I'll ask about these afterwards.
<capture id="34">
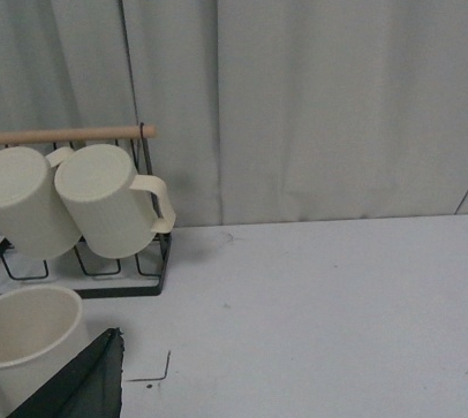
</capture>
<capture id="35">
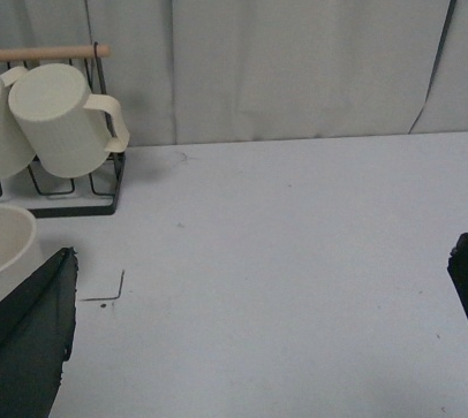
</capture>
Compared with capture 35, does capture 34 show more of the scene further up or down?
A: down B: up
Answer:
B
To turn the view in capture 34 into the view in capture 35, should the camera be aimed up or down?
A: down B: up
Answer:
A
